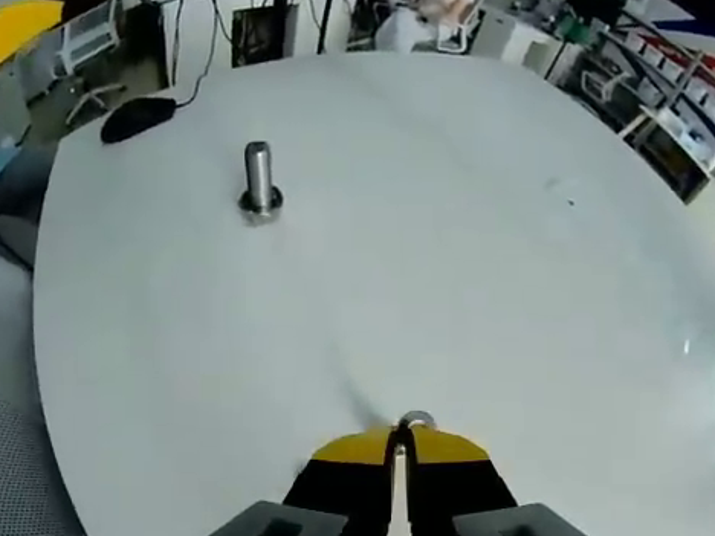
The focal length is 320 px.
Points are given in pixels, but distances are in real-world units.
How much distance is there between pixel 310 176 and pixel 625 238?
1.360ft

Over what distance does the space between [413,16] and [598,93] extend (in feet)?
10.415

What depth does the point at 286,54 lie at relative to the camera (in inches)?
69.75

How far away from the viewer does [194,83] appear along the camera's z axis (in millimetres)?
396

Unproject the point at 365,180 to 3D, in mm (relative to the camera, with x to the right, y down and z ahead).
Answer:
(7, -82, 296)

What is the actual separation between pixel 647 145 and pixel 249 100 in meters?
5.129

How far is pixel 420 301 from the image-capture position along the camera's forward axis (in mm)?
228

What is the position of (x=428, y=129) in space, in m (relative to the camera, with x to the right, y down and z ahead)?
(0.086, -0.178, 0.376)

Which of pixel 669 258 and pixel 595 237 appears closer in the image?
pixel 595 237

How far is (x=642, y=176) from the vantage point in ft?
1.651

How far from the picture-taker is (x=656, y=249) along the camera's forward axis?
0.341 metres

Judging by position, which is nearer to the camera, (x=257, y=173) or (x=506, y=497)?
(x=506, y=497)

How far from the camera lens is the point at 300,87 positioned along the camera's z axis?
402 mm

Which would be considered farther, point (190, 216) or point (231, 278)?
point (190, 216)

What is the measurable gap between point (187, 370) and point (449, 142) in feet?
1.190

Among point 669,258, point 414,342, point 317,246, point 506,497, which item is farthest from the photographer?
point 669,258

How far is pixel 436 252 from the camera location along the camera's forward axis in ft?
0.843

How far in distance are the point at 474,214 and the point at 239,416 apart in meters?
0.261

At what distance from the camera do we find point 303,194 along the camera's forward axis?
275mm

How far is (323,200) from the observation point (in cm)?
27.3

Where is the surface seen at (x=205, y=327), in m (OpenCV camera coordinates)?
(-0.101, 0.038, 0.194)

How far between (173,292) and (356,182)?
18.4cm

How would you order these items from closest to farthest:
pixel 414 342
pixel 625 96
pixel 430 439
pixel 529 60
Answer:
pixel 430 439 → pixel 414 342 → pixel 529 60 → pixel 625 96
